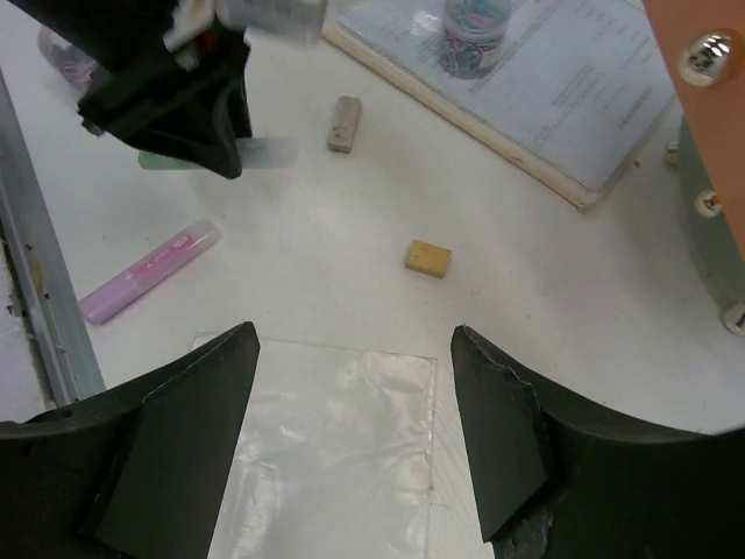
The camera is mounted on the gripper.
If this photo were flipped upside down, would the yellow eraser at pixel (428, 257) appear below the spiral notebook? no
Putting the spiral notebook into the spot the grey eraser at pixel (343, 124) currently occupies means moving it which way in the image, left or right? left
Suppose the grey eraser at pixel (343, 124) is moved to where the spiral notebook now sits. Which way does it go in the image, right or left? right
